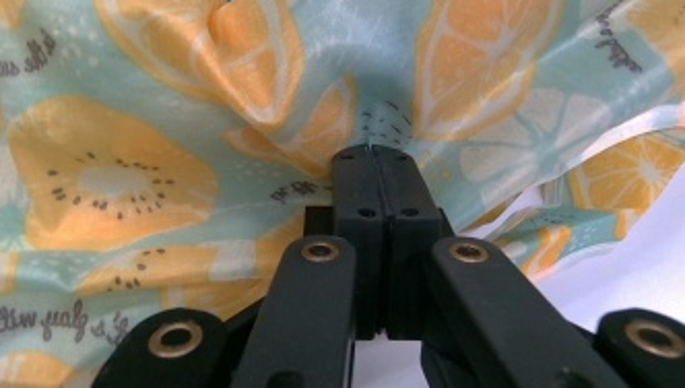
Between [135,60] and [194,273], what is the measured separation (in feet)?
0.161

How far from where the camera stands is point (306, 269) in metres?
0.070

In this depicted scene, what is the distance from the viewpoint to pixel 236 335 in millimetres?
67

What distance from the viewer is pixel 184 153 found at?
10.7cm

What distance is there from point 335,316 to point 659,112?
5.62 inches

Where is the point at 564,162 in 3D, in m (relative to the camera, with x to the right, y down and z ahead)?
(0.064, -0.009, 0.128)

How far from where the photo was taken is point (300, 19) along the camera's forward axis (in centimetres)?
9.6

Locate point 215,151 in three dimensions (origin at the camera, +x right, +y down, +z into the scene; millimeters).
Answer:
(-31, -10, 109)

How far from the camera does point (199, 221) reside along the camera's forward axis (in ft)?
0.381

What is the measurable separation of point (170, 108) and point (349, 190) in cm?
4.4

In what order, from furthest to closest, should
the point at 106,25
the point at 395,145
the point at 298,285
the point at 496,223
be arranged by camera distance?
the point at 496,223 → the point at 395,145 → the point at 106,25 → the point at 298,285

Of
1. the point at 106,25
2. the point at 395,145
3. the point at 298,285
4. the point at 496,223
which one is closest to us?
the point at 298,285

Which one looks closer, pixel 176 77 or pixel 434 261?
pixel 434 261

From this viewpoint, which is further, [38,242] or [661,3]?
[661,3]

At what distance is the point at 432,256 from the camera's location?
2.96 inches

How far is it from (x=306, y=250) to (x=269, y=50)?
0.155 ft

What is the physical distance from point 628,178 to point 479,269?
0.119 metres

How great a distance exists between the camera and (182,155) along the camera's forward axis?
0.108 meters

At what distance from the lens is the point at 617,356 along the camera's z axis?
5.8cm

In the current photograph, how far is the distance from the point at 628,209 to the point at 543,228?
0.035 meters

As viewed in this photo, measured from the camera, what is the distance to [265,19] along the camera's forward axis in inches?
3.78

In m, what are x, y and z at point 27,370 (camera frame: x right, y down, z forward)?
(-0.070, 0.039, 0.100)

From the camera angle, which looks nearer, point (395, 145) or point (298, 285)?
point (298, 285)
